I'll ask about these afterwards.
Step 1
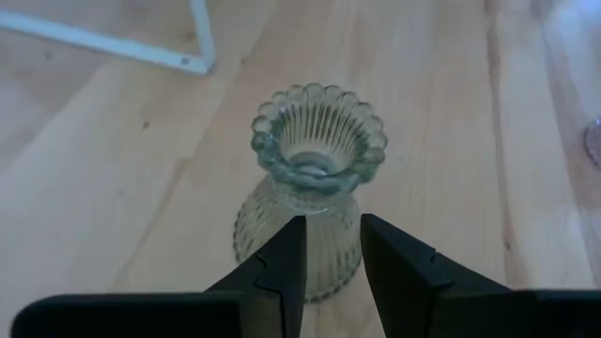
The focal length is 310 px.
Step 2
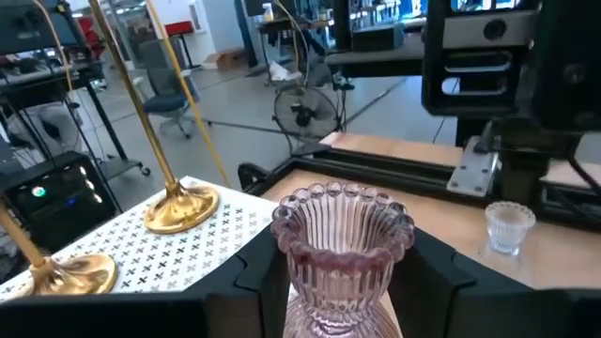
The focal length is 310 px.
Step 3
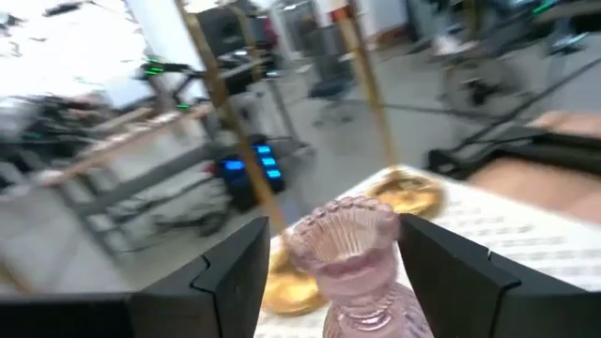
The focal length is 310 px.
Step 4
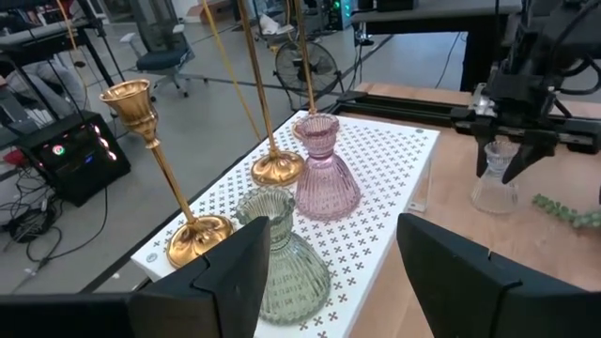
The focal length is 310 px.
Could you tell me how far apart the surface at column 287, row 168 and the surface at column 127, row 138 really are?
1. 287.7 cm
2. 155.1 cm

1

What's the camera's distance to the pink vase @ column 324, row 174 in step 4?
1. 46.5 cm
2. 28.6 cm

2

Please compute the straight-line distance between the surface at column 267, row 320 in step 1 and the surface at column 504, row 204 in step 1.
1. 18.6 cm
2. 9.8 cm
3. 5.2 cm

1

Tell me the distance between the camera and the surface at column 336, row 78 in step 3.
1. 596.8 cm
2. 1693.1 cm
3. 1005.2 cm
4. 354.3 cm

4

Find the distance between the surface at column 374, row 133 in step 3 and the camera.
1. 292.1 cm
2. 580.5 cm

1

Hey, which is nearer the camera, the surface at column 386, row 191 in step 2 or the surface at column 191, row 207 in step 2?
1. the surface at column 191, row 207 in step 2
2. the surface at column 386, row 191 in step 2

1

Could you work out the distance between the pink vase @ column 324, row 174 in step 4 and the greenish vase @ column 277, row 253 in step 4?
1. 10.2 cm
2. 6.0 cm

1

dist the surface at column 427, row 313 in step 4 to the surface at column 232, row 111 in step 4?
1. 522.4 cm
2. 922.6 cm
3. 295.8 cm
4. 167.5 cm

3

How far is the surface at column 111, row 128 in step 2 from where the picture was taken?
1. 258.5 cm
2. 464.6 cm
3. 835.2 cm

1

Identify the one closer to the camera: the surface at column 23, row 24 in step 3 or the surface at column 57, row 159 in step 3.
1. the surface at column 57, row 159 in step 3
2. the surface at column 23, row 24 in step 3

1

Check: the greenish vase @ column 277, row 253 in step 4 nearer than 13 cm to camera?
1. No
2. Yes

1

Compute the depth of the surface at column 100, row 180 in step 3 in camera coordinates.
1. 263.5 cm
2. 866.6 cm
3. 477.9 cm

1

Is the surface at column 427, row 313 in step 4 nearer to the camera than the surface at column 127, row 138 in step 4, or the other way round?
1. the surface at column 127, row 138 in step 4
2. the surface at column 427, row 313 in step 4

2

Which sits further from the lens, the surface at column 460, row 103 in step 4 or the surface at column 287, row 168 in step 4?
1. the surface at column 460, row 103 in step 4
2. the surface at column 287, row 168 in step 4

1

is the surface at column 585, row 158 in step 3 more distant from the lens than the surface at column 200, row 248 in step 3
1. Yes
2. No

2

